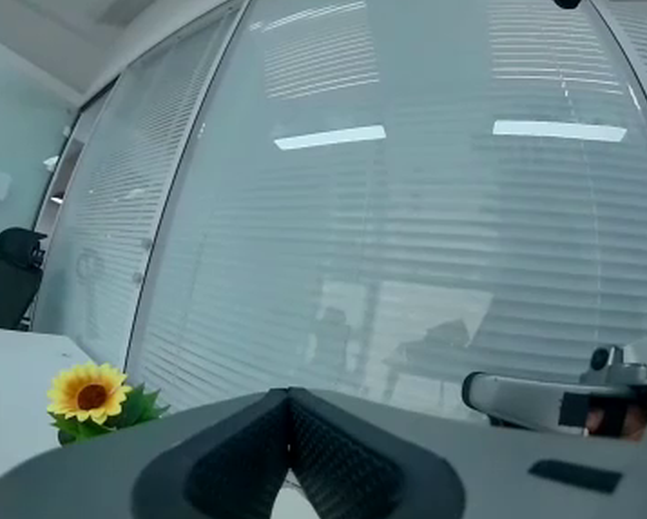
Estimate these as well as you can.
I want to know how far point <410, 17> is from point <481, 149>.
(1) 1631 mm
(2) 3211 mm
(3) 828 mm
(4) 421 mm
4
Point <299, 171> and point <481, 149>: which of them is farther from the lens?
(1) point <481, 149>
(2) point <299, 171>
2
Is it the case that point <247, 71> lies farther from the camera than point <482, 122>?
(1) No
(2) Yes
2
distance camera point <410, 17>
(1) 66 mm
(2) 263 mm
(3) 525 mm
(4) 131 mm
3
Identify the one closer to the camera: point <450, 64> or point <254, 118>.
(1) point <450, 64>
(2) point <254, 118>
1
